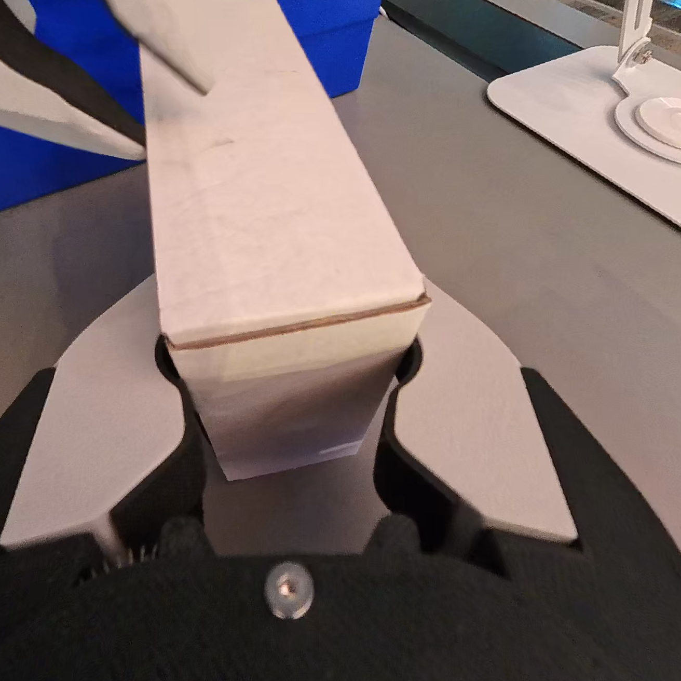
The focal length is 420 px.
Question: camera to the dark flat mat at (x=476, y=27) distance pls
Answer in cm.
Answer: 37.4 cm

Question: Estimate the extra distance from the camera to the spot at (x=64, y=310) compared with the spot at (x=301, y=237). Answer in cm.
Answer: 10.5 cm

Question: What distance is the spot at (x=16, y=530) from the camera at (cm)?
Answer: 5.8 cm

Question: Measure the straight-line distance from the dark flat mat at (x=476, y=27) to the spot at (x=600, y=349). Answer in cm.
Answer: 33.7 cm

Question: Of the spot at (x=600, y=349) and the spot at (x=145, y=436), which sits deeper in the scene?
Answer: The spot at (x=600, y=349)

Question: Depth estimate for the spot at (x=92, y=353), please. Answer in cm.
Answer: 8.9 cm

Question: How far does the spot at (x=338, y=88) lie from the point of view of this shot (cm)?
Answer: 29.3 cm

Question: How far apart, point to point, are the spot at (x=145, y=436) and the spot at (x=64, y=310) (cm)?
Answer: 15.7 cm

